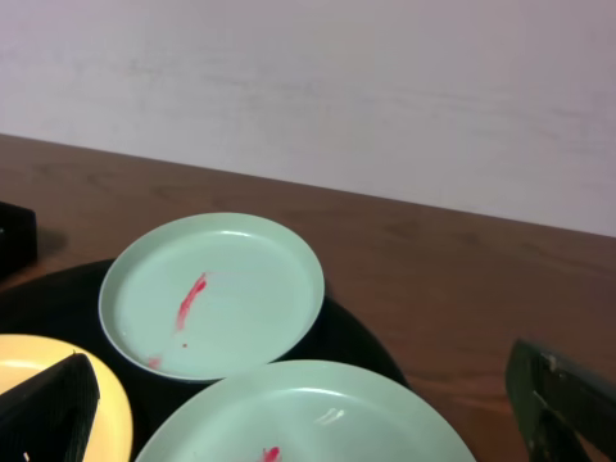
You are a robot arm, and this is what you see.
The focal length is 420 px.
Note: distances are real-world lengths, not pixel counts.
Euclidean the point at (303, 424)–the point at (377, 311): 151 millimeters
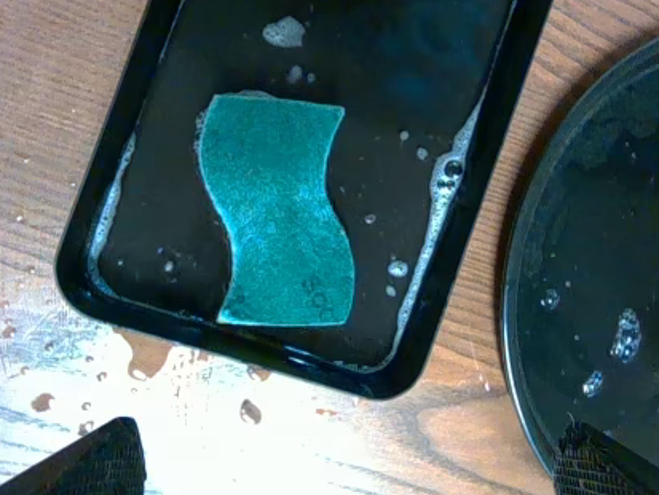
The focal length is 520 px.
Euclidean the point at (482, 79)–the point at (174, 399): 255 millimeters
